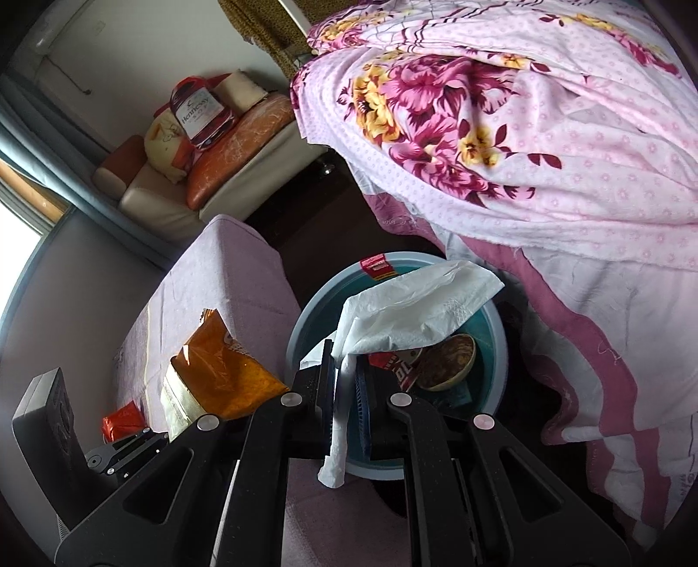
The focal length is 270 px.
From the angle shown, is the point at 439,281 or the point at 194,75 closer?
the point at 439,281

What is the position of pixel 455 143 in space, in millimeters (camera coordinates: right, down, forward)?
(86, -108, 177)

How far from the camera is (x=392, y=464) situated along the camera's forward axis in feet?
0.67

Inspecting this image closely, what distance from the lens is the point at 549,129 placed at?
0.367ft

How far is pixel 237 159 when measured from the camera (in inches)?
37.48

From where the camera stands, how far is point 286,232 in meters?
1.22

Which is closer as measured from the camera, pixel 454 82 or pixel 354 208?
pixel 454 82

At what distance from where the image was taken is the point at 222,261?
0.38 meters

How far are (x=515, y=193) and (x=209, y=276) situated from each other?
39.8 centimetres

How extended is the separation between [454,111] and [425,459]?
0.775 ft

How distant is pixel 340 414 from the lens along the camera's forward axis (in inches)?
4.17

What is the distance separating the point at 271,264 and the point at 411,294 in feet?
1.39

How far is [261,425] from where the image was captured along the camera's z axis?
63 millimetres

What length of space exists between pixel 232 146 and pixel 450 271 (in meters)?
1.16

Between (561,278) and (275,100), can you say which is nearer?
(561,278)

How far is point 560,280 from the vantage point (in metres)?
0.16

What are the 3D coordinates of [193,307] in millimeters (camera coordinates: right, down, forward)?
(-230, 39, 361)

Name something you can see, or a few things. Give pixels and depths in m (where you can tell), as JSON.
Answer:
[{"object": "red wrapper", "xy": [399, 367]}, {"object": "bin", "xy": [493, 362], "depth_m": 0.207}, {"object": "brown bowl", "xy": [449, 360], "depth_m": 0.371}, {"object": "white tissue", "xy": [415, 305], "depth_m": 0.112}]
